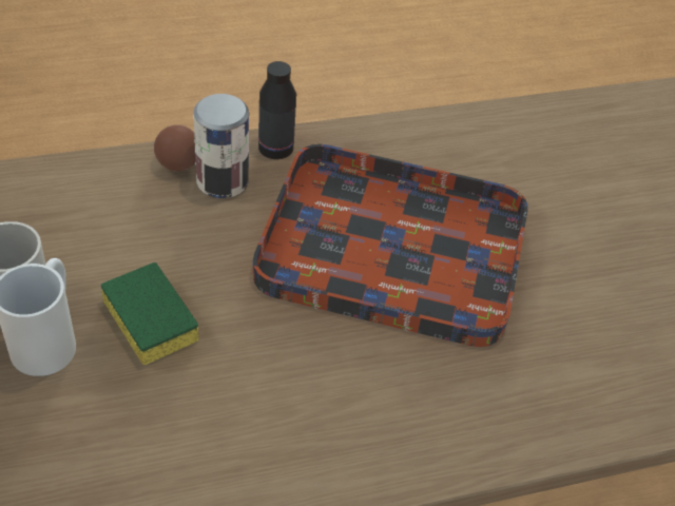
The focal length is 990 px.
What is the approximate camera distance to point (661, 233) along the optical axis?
1.268 m

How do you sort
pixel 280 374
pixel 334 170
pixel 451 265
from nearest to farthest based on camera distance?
1. pixel 280 374
2. pixel 451 265
3. pixel 334 170

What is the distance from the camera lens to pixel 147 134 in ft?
8.568

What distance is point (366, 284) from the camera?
117.1 cm

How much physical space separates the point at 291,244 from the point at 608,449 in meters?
0.436

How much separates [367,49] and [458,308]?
1.897 metres

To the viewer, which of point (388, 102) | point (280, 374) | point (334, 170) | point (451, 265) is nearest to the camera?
point (280, 374)

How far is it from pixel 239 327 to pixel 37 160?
375 millimetres

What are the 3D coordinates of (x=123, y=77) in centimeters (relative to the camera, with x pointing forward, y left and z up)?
(276.0, 59.6, 49.0)

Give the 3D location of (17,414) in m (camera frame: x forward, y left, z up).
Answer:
(1.022, 0.331, -0.167)

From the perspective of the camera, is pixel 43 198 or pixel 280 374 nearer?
pixel 280 374

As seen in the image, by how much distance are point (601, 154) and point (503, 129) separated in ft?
0.454

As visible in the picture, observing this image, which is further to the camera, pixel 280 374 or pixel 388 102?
pixel 388 102

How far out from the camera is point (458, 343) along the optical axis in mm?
1126

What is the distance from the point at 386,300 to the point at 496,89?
5.966ft

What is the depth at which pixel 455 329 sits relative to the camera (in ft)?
3.643

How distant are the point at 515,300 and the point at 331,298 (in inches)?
8.79

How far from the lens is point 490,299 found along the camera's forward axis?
1169 mm

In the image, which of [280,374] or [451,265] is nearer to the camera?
[280,374]

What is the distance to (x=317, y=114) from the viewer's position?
2717mm

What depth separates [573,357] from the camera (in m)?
1.125

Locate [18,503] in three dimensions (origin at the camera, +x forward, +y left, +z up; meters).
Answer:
(0.957, 0.309, -0.243)

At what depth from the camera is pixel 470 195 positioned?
1.284 meters
